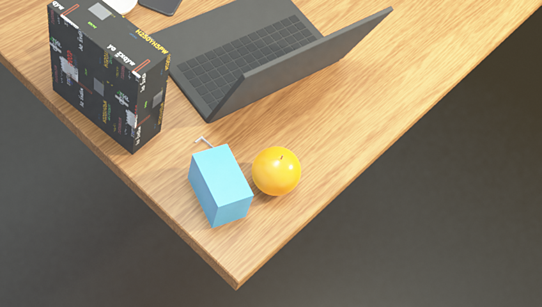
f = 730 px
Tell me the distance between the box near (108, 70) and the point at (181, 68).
0.2 m.
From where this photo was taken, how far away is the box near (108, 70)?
1.0 m.
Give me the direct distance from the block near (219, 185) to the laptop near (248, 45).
0.3 m.
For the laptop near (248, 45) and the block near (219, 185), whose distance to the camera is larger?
The laptop.
